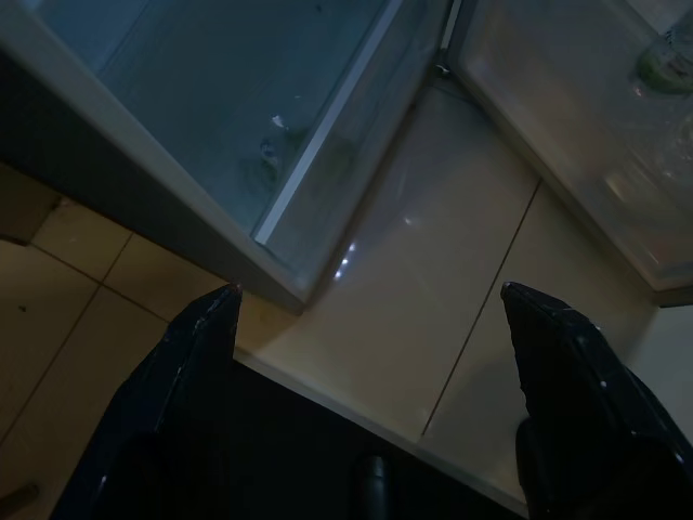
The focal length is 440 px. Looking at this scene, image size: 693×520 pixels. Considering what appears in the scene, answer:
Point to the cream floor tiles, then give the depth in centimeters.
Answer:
[433,324], 74.0 centimeters

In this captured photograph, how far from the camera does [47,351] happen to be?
2.565 ft

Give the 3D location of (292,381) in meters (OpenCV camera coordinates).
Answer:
(-0.090, 0.205, 0.734)

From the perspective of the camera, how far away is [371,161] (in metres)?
0.72

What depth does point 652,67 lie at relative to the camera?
1.157 ft

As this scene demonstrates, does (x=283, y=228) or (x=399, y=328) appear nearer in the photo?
(x=283, y=228)

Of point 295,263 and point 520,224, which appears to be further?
point 520,224

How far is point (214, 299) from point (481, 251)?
71.5cm

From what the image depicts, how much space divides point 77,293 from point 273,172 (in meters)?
0.45

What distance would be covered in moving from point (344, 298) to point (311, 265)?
0.11 m

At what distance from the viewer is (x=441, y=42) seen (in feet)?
2.47

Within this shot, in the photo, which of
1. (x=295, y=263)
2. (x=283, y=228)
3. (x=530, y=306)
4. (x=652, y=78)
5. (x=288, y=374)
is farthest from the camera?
(x=288, y=374)

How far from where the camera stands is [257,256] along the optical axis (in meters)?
0.35

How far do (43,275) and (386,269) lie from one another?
0.64 meters

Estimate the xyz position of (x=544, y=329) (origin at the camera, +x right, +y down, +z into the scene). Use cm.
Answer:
(4.0, 1.4, 8.7)

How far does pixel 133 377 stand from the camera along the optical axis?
7.1 centimetres

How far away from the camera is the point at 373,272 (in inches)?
29.88

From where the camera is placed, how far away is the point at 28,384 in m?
0.77

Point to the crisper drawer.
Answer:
[271,118]
